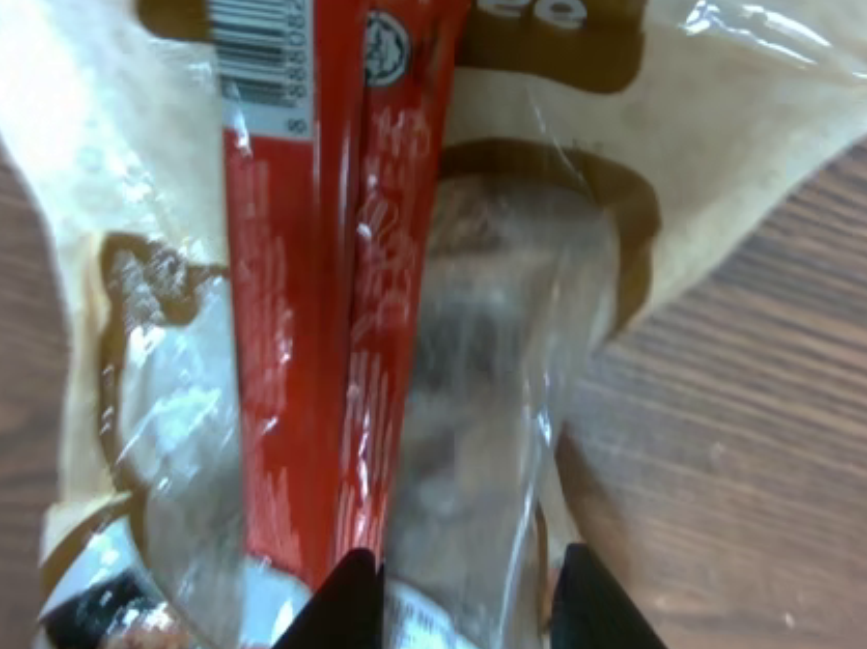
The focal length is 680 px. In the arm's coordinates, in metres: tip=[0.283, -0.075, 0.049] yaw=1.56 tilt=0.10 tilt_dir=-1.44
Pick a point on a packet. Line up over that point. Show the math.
Packet: pixel (328, 283)
Spot straight below the gripper: (467, 462)
Gap right in the image ≈ -0.020 m
Gap up in the image ≈ 0.037 m
Image right, in the arm's axes = (cos(yaw), sin(yaw)) = (cos(1.56), sin(1.56)) = (0.011, 1.000)
Image up, in the arm's axes = (-sin(yaw), cos(yaw)) = (-1.000, 0.011)
Move = gap right × image right + gap up × image up = -0.020 × (0.011, 1.000) + 0.037 × (-1.000, 0.011) = (-0.037, -0.020) m
Target = tip + move = (0.283, -0.075) + (-0.037, -0.020) = (0.246, -0.095) m
Length of the move = √((-0.037)² + (-0.020)²) = 0.042 m
Lined up before moving (within 0.02 m)? 0.042 ≥ 0.02, so no
